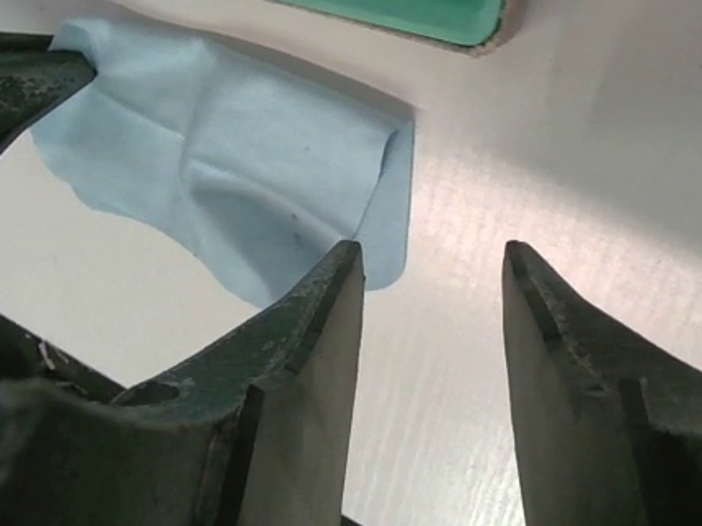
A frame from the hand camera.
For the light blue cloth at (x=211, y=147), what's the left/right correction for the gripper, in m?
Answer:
Left 0.069 m.
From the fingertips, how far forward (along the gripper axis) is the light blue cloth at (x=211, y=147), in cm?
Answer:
6.3 cm.
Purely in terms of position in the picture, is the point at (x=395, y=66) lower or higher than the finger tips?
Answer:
Higher.
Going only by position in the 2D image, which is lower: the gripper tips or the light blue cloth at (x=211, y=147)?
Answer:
The gripper tips.
